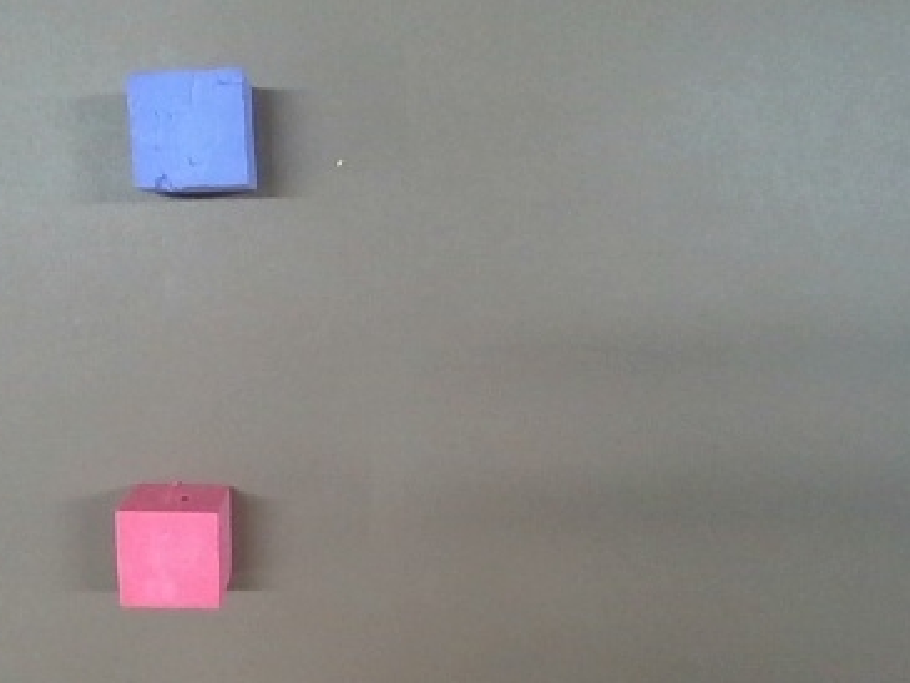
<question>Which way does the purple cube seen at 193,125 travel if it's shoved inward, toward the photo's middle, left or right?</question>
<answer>right</answer>
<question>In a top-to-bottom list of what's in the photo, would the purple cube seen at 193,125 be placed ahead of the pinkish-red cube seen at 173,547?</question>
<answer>yes</answer>
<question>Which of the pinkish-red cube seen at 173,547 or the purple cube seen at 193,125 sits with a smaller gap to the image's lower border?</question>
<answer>the pinkish-red cube</answer>
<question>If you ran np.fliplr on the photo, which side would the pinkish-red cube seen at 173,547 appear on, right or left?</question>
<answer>right</answer>
